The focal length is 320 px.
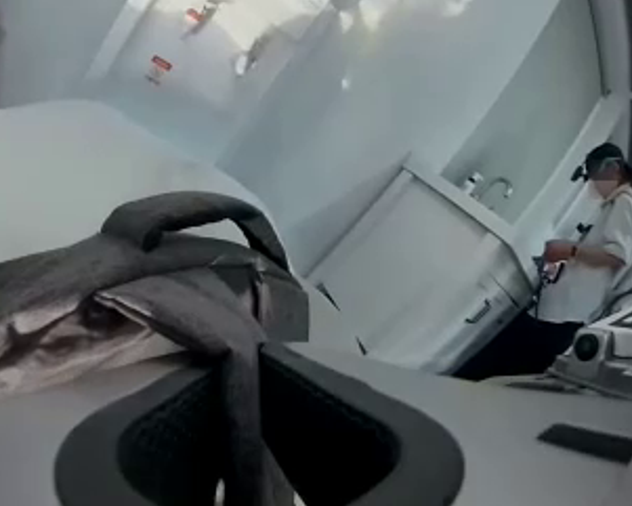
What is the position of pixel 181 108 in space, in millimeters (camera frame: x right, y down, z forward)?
(-222, -242, 461)

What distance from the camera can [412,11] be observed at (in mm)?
816

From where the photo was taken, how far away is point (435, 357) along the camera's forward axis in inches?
53.75

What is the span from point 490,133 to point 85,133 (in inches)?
71.97

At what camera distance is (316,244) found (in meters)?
1.256

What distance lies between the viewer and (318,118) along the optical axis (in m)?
0.910

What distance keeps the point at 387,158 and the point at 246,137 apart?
0.551 meters

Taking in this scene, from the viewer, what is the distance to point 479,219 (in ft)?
3.159

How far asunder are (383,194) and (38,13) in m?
1.227

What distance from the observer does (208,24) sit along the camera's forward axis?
392mm

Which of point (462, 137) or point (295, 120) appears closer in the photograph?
point (295, 120)

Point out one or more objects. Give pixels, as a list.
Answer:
- grey strap [253, 496]

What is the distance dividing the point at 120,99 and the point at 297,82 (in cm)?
54.1

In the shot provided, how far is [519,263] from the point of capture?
1048 millimetres

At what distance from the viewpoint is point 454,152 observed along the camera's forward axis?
1.303 meters

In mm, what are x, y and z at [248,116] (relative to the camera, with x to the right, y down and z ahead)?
(-114, -241, 515)

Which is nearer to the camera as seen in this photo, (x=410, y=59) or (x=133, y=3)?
(x=133, y=3)

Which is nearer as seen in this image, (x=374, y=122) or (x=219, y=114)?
(x=219, y=114)
